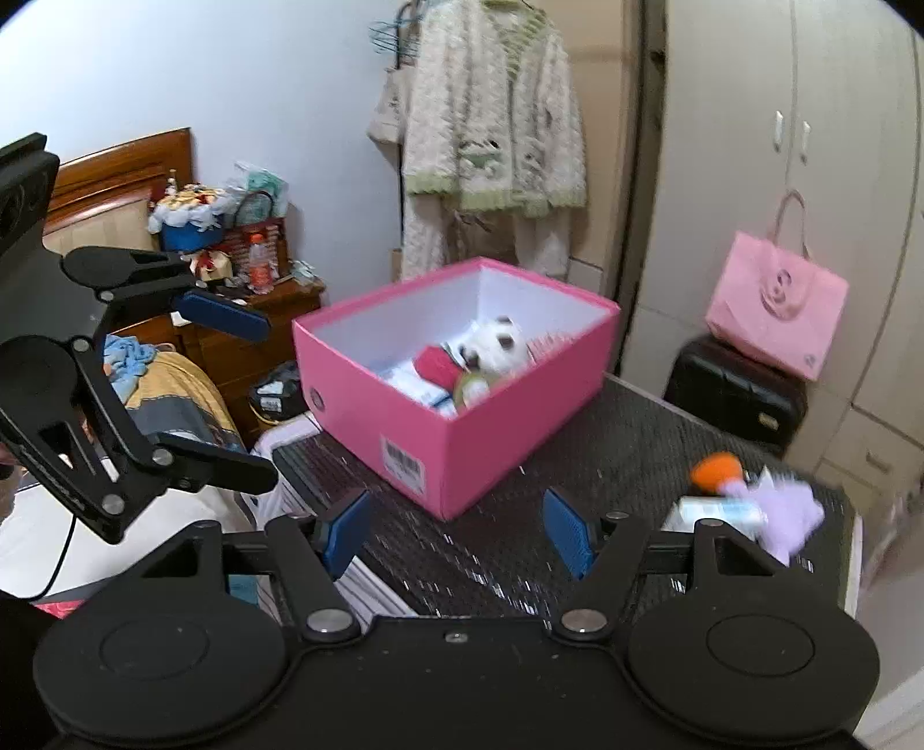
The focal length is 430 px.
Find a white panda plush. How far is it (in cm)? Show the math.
Position in the image: (495, 350)
Edges: (463, 362), (525, 338)
Span in pixels = √((525 − 463)² + (362 − 338)²) = 66 px
Actual span ≈ 7.4 cm
Depth = focal length × actual span ÷ span in pixels = 430 × 7.4 ÷ 66 = 48.2 cm
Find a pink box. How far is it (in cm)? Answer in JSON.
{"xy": [444, 462], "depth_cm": 29.8}
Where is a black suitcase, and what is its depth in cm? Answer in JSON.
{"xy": [742, 397], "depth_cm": 81.0}
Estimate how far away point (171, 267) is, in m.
0.197
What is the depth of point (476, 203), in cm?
102.9
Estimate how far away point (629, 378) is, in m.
1.262
